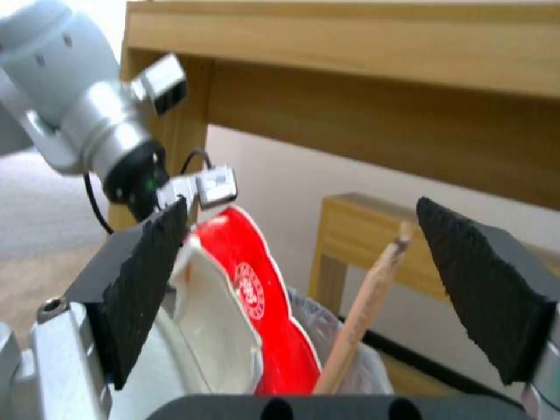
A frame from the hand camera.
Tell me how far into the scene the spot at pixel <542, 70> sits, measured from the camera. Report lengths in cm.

Close to 41.6 cm.

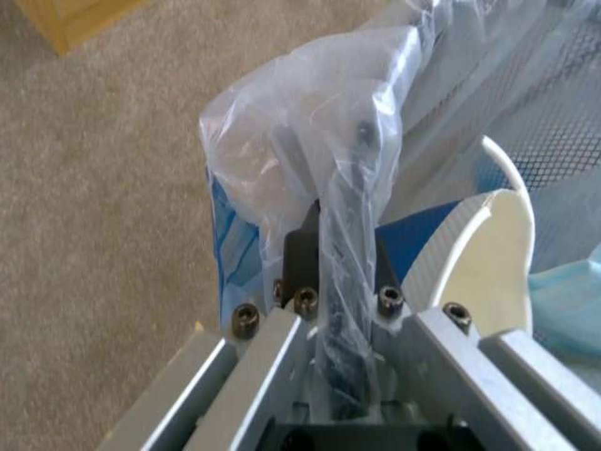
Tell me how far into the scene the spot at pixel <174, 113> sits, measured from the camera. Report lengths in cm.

Close to 49.3 cm.

